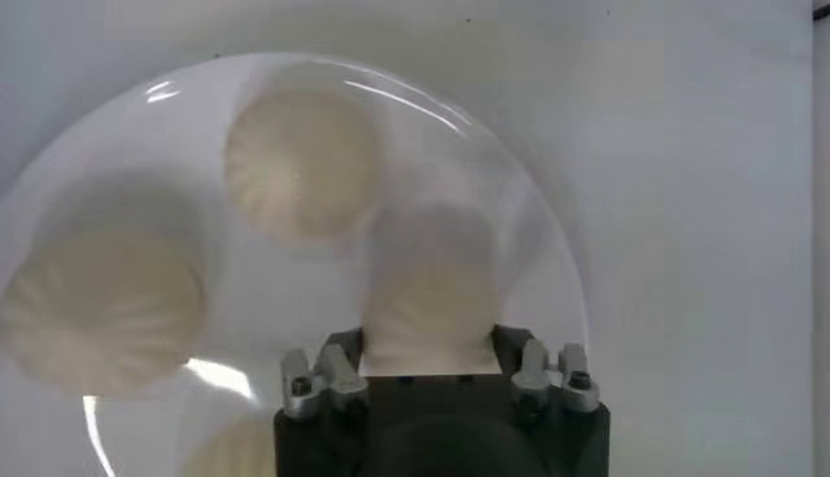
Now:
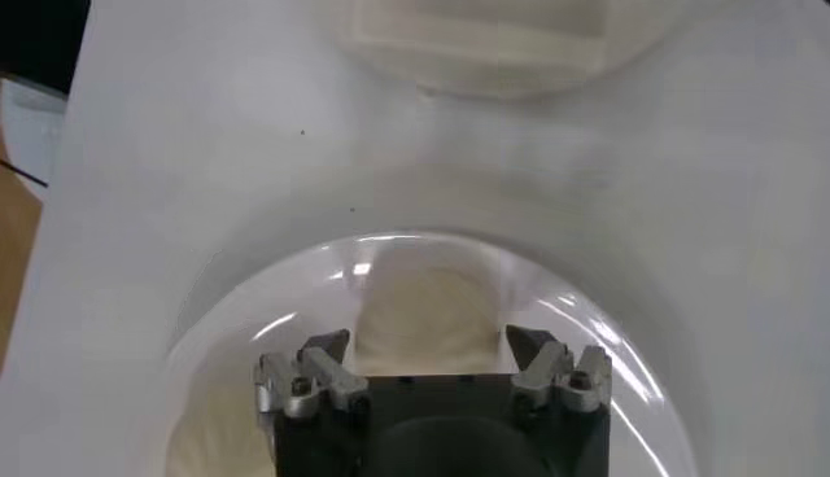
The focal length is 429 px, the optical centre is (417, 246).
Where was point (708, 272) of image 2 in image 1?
[577, 95]
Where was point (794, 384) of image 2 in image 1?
[657, 189]
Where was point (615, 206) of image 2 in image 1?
[487, 37]
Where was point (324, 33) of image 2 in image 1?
out of view
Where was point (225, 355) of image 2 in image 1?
[78, 209]
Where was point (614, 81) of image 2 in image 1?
out of view
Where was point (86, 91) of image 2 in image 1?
out of view
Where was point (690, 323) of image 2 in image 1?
[566, 142]
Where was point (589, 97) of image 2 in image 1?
out of view
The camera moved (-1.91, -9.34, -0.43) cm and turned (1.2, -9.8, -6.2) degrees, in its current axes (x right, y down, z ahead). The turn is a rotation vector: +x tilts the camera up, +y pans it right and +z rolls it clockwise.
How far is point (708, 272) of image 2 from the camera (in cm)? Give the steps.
Same point in image 1: (577, 95)
Lens distortion: small
Corrected for the turn = (577, 95) rotated by (-1.2, 9.8, 6.2) degrees = (682, 116)
Shift in y = 116 - 272 = -156 px
Pixels from centre = 116 - 246 = -130 px
Depth = (focal length * move down - pixels from centre * move ahead) / shift = (429 * (-9.34) - (-130) * (-0.43)) / (-156) = (-4006.86 - 55.9) / (-156) = -4062.76 / (-156) = 26.0 cm
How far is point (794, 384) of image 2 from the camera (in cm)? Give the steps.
Same point in image 1: (657, 189)
Lens distortion: small
Corrected for the turn = (657, 189) rotated by (-1.2, 9.8, 6.2) degrees = (769, 225)
Shift in y = 225 - 384 = -159 px
Pixels from centre = 225 - 246 = -21 px
Depth = (focal length * move down - pixels from centre * move ahead) / shift = (429 * (-9.34) - (-21) * (-0.43)) / (-159) = (-4006.86 - 9.03) / (-159) = -4015.89 / (-159) = 25.3 cm
